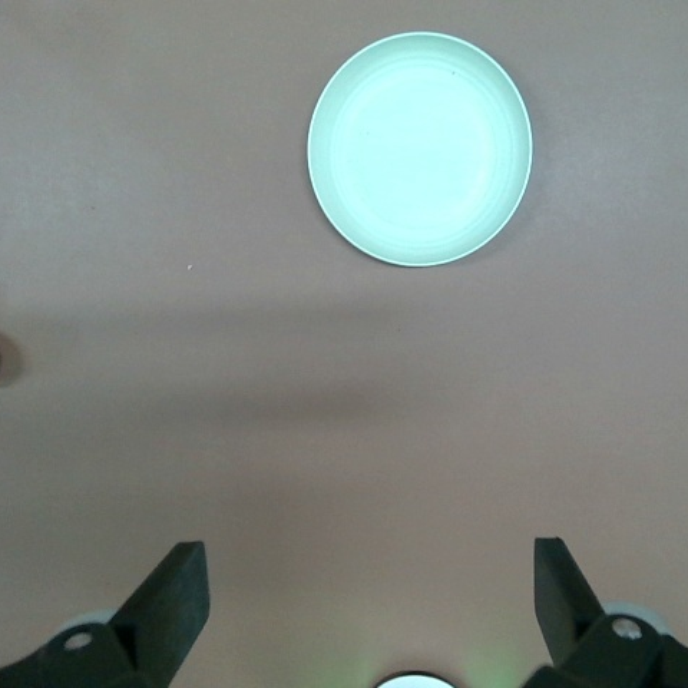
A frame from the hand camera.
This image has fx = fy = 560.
If I'm looking through this camera, how far away is the green plate (inches)? A rough figure will do.
22 inches

Determine the physical width of the green plate. Use inches. A rough figure will do.
9 inches

